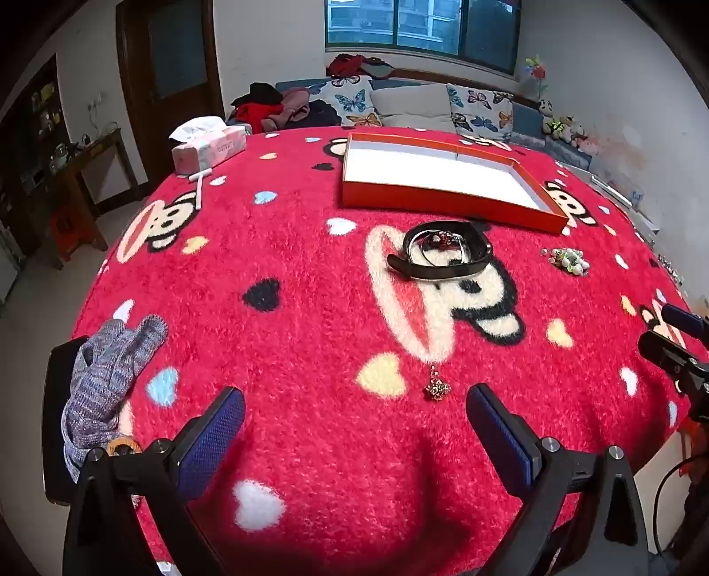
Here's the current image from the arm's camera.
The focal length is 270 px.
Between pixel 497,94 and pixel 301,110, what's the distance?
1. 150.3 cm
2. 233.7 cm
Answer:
1. 150.3 cm
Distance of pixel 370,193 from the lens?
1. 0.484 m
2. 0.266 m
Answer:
2. 0.266 m
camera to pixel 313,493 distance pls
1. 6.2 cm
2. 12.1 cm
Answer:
2. 12.1 cm
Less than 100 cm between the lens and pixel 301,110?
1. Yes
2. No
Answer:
2. No
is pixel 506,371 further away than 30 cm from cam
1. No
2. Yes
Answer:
1. No
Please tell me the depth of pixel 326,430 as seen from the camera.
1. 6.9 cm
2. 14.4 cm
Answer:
2. 14.4 cm
